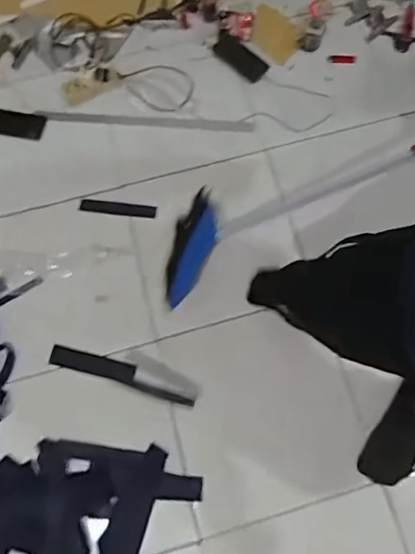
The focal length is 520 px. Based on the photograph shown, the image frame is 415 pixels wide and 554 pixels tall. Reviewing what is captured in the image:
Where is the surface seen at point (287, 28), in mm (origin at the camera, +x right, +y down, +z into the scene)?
(247, -750, 1446)

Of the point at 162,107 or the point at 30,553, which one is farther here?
the point at 162,107

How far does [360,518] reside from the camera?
4.169ft

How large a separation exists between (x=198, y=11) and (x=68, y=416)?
1155 mm

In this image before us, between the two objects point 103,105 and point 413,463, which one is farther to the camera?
point 103,105

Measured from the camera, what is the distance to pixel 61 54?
144.2 cm

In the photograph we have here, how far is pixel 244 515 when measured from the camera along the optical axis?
1270mm

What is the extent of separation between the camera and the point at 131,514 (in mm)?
1258

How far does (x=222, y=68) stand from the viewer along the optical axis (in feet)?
4.782

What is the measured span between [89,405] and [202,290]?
0.364 metres

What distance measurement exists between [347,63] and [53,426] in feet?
4.032

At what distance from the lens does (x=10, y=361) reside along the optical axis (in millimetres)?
1315

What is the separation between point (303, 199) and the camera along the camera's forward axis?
1.371 m

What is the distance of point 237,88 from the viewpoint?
1.442 m

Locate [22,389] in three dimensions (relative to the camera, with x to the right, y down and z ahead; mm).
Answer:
(-431, 243, 1305)

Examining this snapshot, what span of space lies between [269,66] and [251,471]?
1.050 metres

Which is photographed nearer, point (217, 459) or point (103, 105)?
point (217, 459)

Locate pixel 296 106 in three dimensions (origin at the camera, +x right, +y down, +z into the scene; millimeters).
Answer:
(260, -494, 1432)

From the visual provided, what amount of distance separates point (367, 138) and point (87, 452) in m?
1.047

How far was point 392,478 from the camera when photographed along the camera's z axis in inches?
50.04

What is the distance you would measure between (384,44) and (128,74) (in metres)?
0.773
